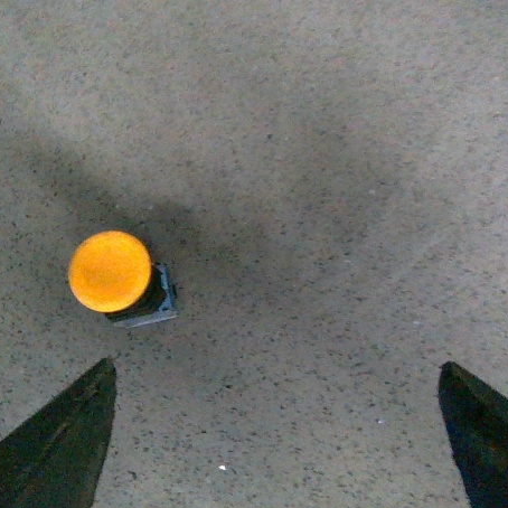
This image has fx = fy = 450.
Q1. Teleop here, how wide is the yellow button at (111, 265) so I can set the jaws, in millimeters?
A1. 37

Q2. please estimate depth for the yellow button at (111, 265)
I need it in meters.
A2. 0.194

